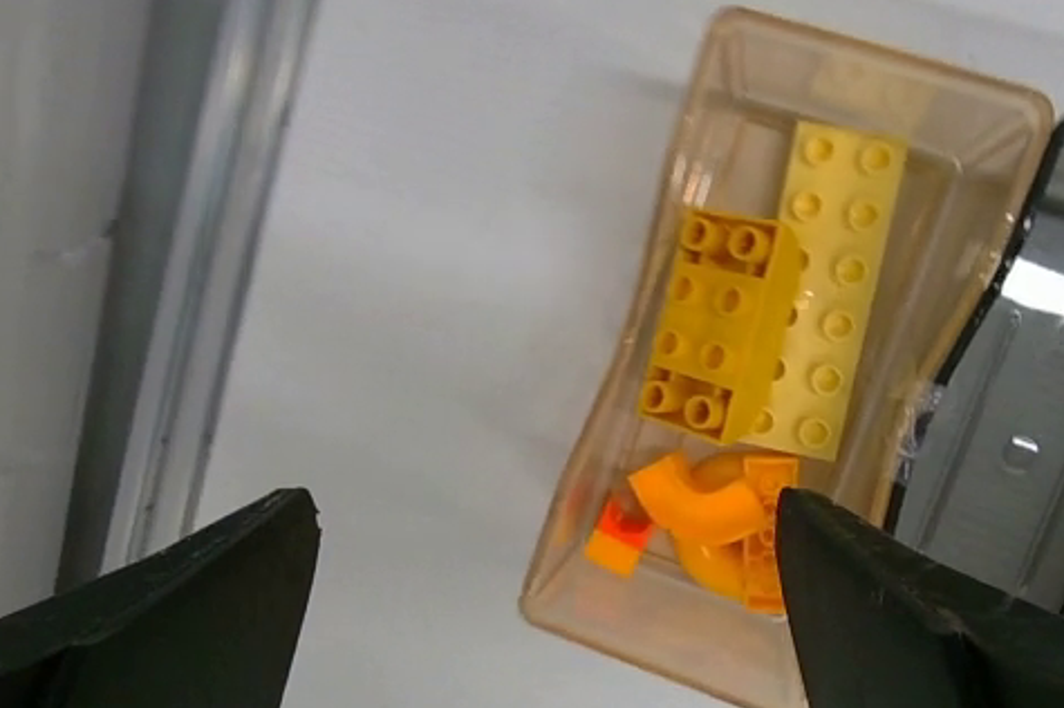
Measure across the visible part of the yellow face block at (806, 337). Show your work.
Physical span ≈ 9.2 cm
Opposite edges: (781, 448), (852, 134)
Span in pixels = √((852 - 781)² + (448 - 134)²) = 322 px
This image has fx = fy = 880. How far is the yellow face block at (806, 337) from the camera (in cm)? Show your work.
Distance = focal length × physical span / span in pixels = 880 × 9.2 / 322 = 25.1 cm
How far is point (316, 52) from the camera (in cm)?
29.0
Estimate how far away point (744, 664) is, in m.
0.241
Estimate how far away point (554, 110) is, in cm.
27.7
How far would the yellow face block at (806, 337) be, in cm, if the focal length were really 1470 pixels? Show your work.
Distance = focal length × physical span / span in pixels = 1470 × 9.2 / 322 = 42.0 cm
